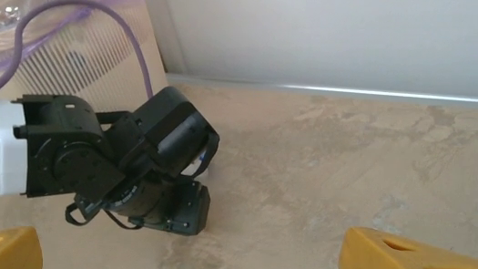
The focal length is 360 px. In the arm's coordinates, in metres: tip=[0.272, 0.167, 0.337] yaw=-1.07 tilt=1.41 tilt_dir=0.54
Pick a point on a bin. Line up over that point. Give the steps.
Bin: pixel (80, 53)
Spot straight below the gripper: below the image
Offset right in the image ~ -0.158 m
Offset up in the image ~ 0.335 m
Image right, in the arm's axes = (cos(yaw), sin(yaw)) = (cos(-1.07), sin(-1.07)) = (0.480, -0.877)
Image up, in the arm's axes = (-sin(yaw), cos(yaw)) = (0.877, 0.480)
Move = offset right * image right + offset up * image up = -0.158 * (0.480, -0.877) + 0.335 * (0.877, 0.480) = (0.218, 0.299) m
Target = tip + move = (0.272, 0.167) + (0.218, 0.299) = (0.490, 0.466) m
Length of the move = sqrt(0.218**2 + 0.299**2) = 0.370 m
Already lined up (within 0.02 m)? 0.370 >= 0.02, so no
